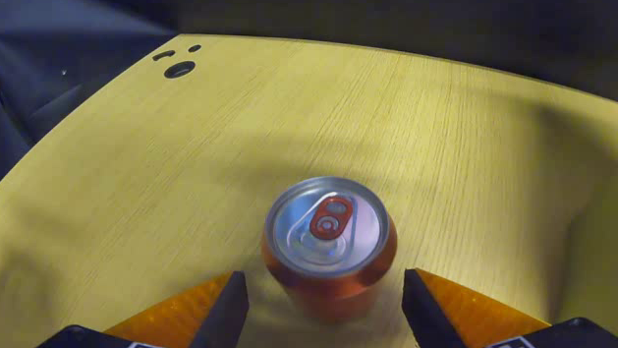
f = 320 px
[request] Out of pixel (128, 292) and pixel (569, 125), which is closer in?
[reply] pixel (128, 292)
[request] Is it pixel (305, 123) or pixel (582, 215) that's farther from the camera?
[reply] pixel (305, 123)
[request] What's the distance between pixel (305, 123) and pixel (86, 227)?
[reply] 26.9cm
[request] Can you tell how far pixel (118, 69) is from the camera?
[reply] 59.8cm
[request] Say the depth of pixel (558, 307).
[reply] 16.4cm
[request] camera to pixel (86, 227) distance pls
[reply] 26.6cm
